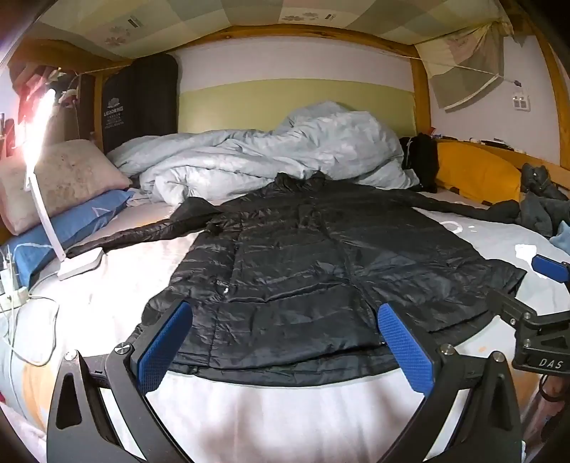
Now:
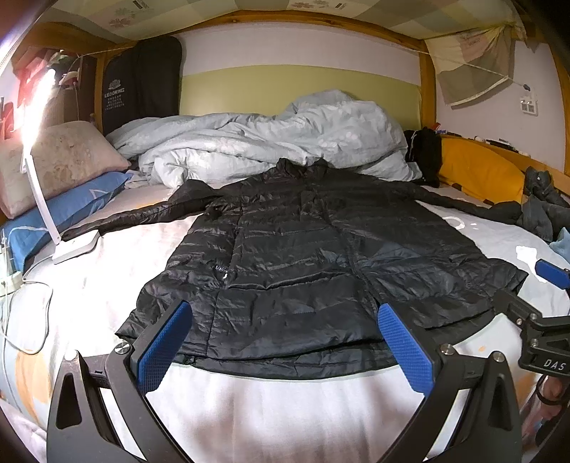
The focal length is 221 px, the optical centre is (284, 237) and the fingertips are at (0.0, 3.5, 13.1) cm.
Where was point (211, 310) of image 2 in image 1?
[213, 323]
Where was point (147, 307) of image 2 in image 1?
[151, 321]
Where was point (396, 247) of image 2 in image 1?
[392, 255]
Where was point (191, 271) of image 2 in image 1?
[193, 286]
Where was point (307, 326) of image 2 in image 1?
[304, 335]
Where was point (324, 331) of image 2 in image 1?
[320, 340]
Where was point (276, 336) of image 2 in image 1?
[275, 345]
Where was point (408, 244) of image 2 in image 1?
[404, 251]
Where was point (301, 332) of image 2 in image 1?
[299, 341]
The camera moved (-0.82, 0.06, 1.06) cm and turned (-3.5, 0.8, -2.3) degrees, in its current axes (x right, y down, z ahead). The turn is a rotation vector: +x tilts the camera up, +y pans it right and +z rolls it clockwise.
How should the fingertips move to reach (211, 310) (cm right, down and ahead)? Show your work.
Same point in image 1: (213, 323)
Lens distortion: small
With the camera's turn undone = (213, 323) rotated by (3.5, -0.8, 2.3) degrees = (208, 305)
Shift in y = 305 - 310 = -5 px, too small to triangulate
Depth by eye ≈ 22.1 cm
Right of the camera ≈ -7.9 cm
Down from the camera ≈ 7.9 cm
From the fingertips = (right, down, depth) - fingertips = (-7.9, 7.9, 22.1) - (0.0, 3.5, 13.1) = (-7.9, 4.4, 9.0) cm
Between the fingers? no
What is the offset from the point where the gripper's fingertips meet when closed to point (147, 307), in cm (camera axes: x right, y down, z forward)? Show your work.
Same point in image 1: (151, 321)
Lens distortion: too large to triangulate
Depth by eye ≈ 20.7 cm
Right of the camera ≈ -15.7 cm
Down from the camera ≈ 8.0 cm
From the fingertips = (right, down, depth) - fingertips = (-15.7, 8.0, 20.7) - (0.0, 3.5, 13.1) = (-15.7, 4.5, 7.6) cm
Between the fingers? no
